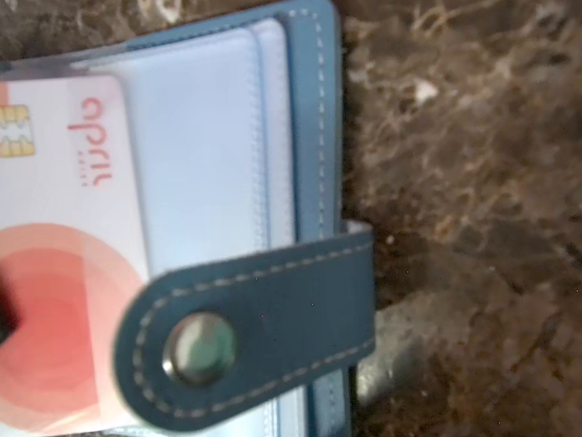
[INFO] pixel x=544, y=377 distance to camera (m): 0.070
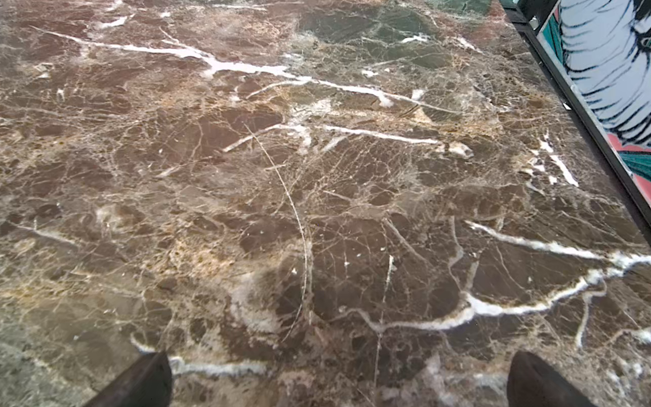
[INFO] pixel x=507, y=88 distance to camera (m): 0.274
